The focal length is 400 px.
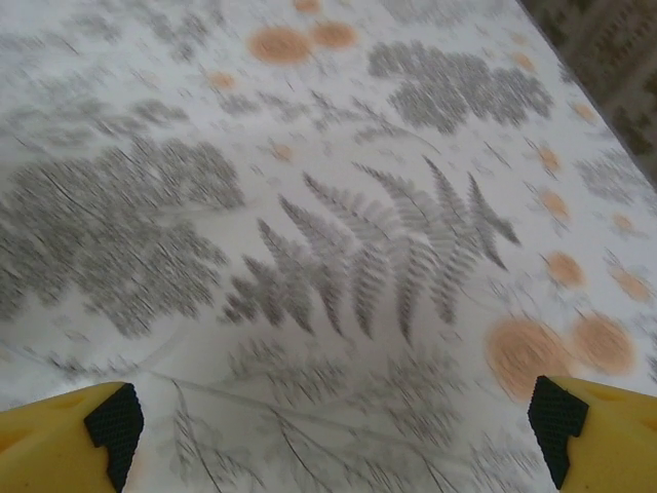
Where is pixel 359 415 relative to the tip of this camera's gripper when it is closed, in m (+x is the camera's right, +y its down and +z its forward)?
(0.010, 0.032, 0.067)

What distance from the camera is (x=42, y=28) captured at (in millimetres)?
243

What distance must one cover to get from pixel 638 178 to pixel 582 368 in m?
0.14

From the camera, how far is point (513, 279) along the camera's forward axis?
20.2 centimetres

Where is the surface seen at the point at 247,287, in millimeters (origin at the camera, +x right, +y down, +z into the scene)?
(-37, 18, 180)

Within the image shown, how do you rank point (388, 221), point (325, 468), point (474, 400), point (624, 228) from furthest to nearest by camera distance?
point (624, 228) → point (388, 221) → point (474, 400) → point (325, 468)

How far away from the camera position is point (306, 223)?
20.1 centimetres

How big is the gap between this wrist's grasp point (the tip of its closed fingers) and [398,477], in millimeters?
81

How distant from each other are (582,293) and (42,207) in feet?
0.88

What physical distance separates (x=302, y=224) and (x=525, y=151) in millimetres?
153

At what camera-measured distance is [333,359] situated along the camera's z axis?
0.17 m

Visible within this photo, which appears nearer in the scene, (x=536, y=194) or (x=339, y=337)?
(x=339, y=337)

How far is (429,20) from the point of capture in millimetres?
309

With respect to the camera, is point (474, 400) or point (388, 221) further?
point (388, 221)

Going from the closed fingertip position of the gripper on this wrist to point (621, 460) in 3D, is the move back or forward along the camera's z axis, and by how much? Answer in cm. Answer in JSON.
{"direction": "back", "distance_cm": 2.6}

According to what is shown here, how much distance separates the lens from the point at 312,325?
17.5 cm

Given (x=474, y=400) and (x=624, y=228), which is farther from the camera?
(x=624, y=228)

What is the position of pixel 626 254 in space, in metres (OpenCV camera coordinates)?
(0.164, 0.004, 0.221)

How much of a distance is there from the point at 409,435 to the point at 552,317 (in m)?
0.09

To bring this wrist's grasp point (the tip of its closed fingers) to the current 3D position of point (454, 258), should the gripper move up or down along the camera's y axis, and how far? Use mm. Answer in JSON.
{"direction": "up", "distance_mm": 29}

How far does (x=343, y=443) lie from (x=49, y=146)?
20.1 centimetres

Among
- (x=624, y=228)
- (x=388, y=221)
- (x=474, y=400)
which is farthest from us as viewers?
(x=624, y=228)

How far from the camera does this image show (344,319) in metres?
0.18

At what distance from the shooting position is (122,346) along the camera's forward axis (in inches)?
6.29

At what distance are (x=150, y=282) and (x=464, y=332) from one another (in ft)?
0.47

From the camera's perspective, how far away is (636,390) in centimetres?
18.1

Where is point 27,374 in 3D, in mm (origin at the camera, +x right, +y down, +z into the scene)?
(-115, 48, 150)
